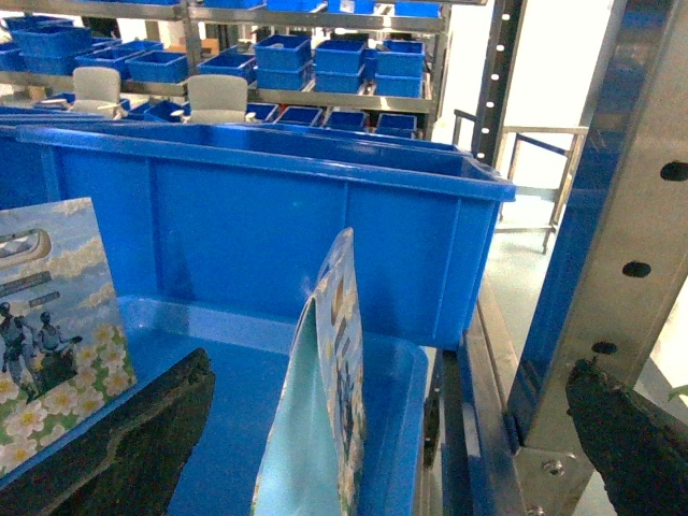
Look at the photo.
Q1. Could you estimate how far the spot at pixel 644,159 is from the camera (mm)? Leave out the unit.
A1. 188

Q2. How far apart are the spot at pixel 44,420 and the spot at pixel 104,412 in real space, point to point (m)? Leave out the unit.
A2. 0.041

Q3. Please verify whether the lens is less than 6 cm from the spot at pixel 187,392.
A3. No.

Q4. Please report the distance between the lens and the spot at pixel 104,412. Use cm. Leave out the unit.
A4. 31.9

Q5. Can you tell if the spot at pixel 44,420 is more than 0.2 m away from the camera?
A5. Yes.

